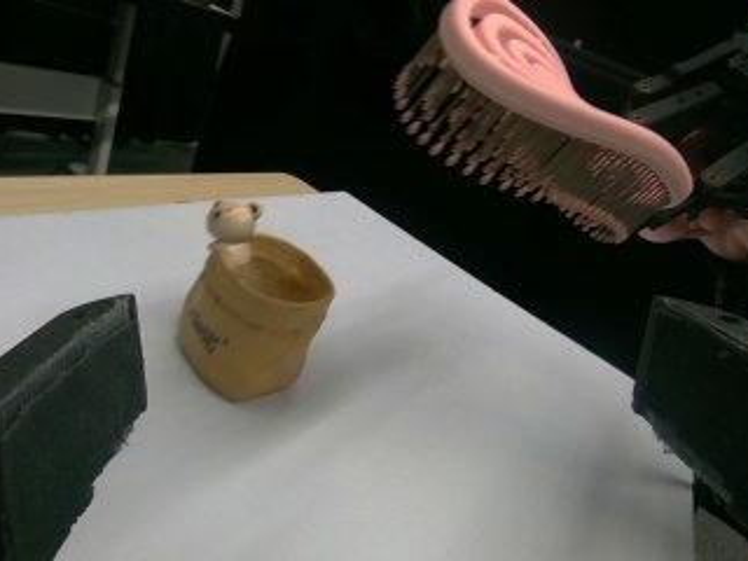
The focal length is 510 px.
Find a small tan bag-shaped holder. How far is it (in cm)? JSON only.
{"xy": [255, 309], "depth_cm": 27.1}
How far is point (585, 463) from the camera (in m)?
0.394
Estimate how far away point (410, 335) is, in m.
0.452
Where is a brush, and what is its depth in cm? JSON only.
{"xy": [517, 94], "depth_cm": 11.6}
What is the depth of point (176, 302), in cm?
36.0
